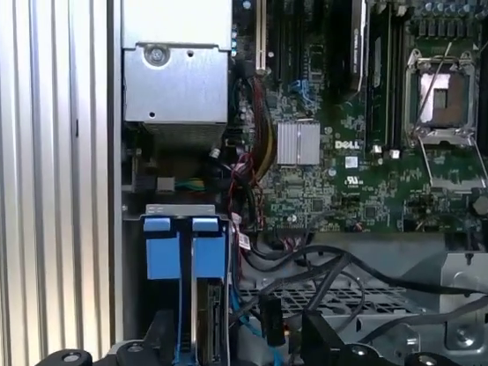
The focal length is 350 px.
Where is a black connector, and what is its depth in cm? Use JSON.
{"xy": [269, 303], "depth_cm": 17.4}
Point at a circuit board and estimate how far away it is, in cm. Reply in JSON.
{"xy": [366, 191], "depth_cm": 37.0}
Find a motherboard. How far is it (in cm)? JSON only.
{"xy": [380, 97], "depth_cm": 34.3}
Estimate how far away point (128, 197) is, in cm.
22.9
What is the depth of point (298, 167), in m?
0.362
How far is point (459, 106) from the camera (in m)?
0.368
